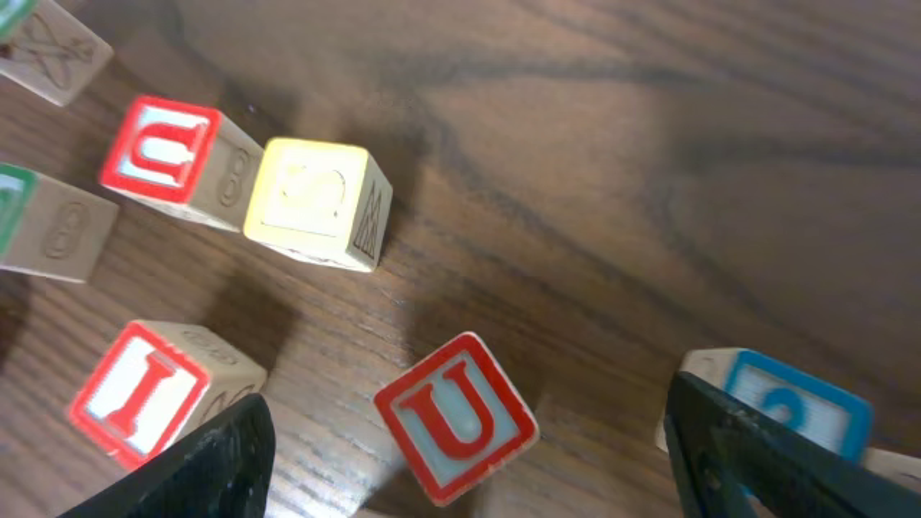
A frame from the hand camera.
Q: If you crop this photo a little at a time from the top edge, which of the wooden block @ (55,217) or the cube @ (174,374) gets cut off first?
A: The wooden block
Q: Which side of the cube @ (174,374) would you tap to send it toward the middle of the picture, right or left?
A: Left
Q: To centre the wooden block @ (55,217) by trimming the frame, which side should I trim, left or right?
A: Right
